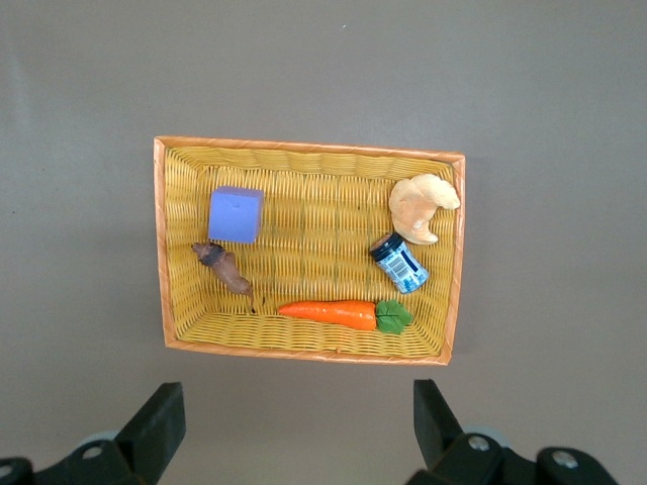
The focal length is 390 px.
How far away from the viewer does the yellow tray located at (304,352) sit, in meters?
0.534 m
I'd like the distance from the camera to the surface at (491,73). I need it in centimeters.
53.0 cm
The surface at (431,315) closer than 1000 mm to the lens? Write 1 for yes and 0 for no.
1
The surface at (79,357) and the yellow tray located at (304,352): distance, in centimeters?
36.3 cm
